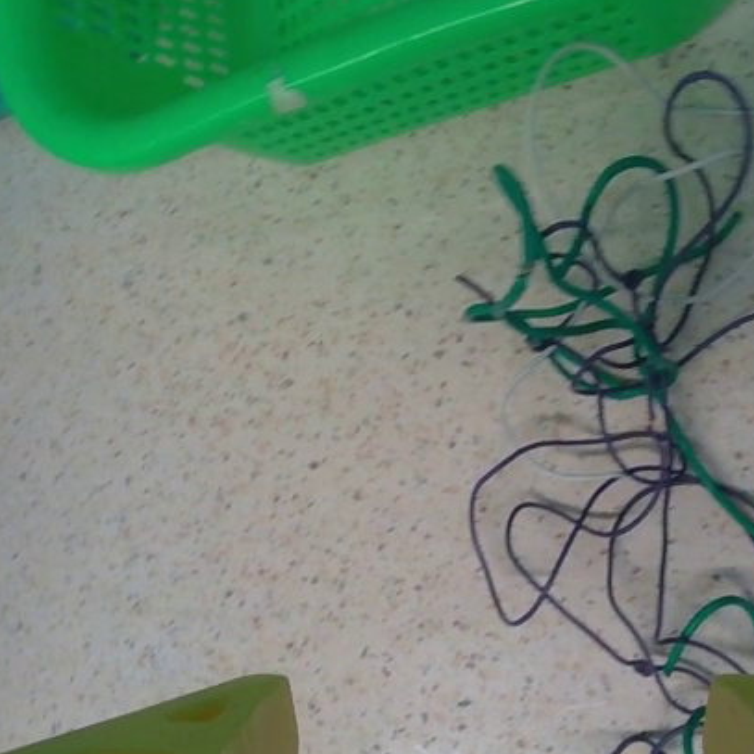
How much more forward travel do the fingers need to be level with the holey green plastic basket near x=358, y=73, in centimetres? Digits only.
13.4
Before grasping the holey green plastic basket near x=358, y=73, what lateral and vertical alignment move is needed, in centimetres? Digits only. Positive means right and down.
[-3.4, -7.5]
